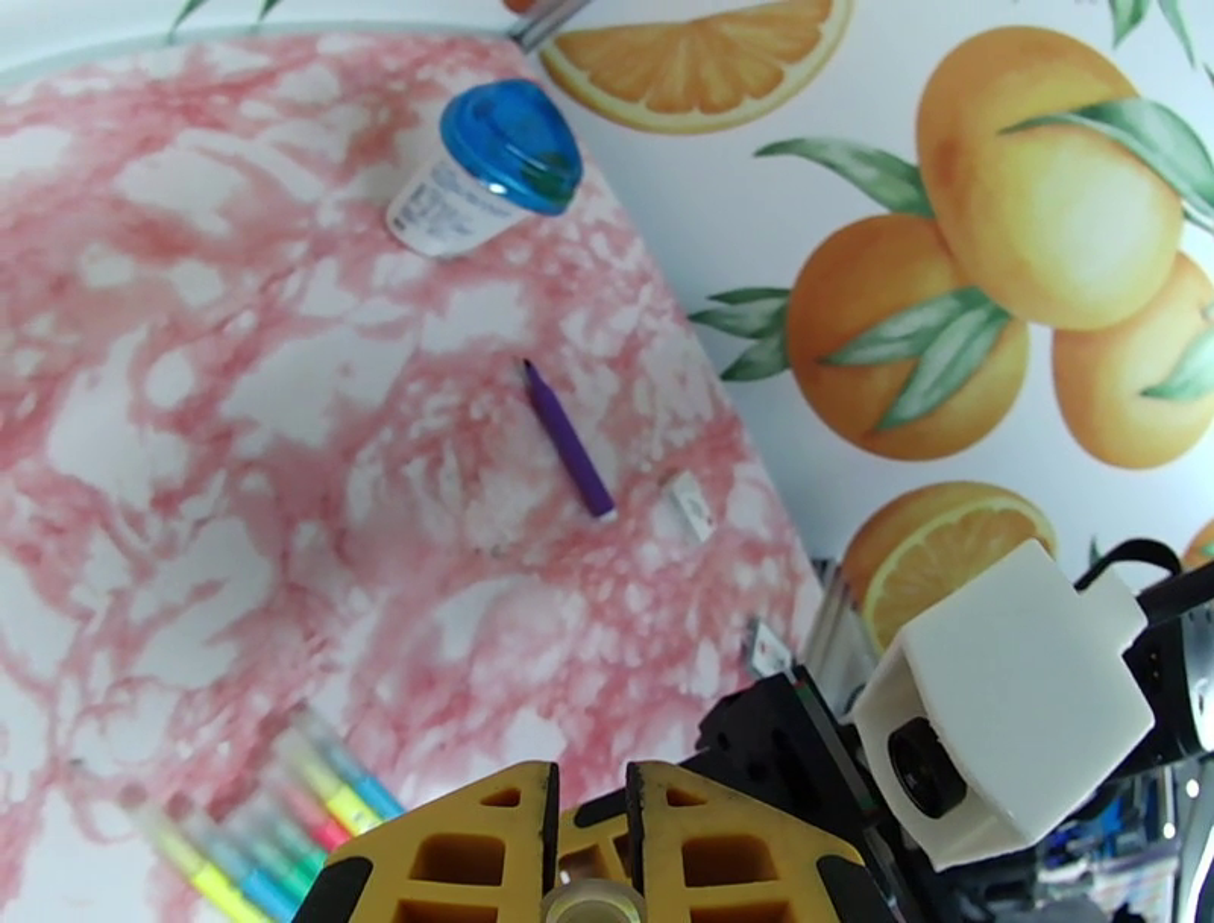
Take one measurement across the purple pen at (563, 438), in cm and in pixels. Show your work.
Real size ≈ 12.1 cm
Edges: (523, 364), (608, 520)
Apparent size = √((608 − 523)² + (520 − 364)²) = 178 px
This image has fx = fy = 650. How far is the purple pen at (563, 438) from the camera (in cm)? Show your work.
Distance = focal length × real size / apparent size = 650 × 12.1 / 178 = 44.2 cm
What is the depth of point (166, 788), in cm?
19.6
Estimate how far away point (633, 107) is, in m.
0.609
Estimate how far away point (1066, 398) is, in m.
0.517
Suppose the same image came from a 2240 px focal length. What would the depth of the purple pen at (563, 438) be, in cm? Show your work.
Distance = focal length × real size / apparent size = 2240 × 12.1 / 178 = 152.3 cm
